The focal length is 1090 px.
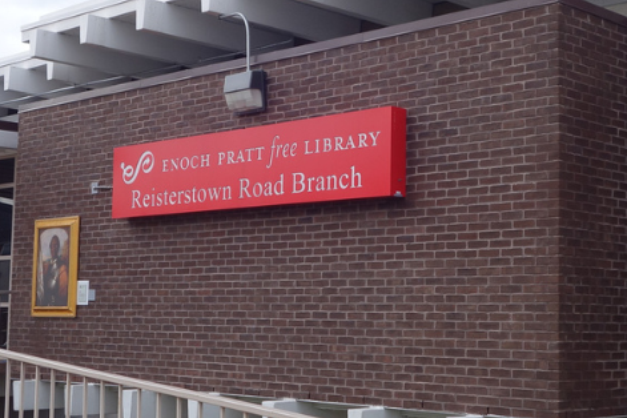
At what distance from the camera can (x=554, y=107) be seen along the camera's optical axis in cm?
817

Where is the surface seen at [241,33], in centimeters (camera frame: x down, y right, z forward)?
(-202, -83, 1258)

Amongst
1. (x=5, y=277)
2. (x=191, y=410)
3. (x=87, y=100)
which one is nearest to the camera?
(x=191, y=410)

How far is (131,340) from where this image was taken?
11.2 meters

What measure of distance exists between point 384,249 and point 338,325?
81cm

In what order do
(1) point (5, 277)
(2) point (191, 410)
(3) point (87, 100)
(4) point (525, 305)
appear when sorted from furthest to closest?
(1) point (5, 277) > (3) point (87, 100) > (2) point (191, 410) > (4) point (525, 305)

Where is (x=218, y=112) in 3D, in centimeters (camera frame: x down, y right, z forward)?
(-94, -92, 1060)

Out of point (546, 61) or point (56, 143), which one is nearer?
point (546, 61)

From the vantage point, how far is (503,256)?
8372mm

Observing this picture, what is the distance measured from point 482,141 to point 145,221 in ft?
13.3

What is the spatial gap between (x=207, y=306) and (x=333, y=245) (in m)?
1.69

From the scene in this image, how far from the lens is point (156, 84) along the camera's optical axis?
11.3 m

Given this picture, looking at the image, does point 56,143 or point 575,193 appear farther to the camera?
point 56,143

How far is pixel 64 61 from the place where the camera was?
1301 cm

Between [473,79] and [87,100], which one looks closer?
[473,79]

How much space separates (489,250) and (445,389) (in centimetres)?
115

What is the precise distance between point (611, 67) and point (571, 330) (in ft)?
7.14

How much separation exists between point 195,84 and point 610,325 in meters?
4.75

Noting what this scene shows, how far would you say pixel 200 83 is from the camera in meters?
10.8

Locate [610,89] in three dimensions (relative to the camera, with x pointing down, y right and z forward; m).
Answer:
(-0.94, 2.35, 8.72)

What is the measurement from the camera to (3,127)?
47.6ft

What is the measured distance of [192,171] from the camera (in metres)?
10.6

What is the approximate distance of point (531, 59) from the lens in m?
8.35
